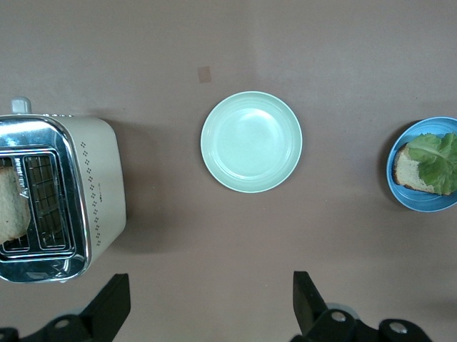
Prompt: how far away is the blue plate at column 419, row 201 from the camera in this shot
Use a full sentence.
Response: The scene depth at the blue plate at column 419, row 201 is 58.5 cm.

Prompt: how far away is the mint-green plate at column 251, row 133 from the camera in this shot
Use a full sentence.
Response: The scene depth at the mint-green plate at column 251, row 133 is 55.5 cm.

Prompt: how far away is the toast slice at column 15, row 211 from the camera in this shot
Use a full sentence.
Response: The scene depth at the toast slice at column 15, row 211 is 38.8 cm.

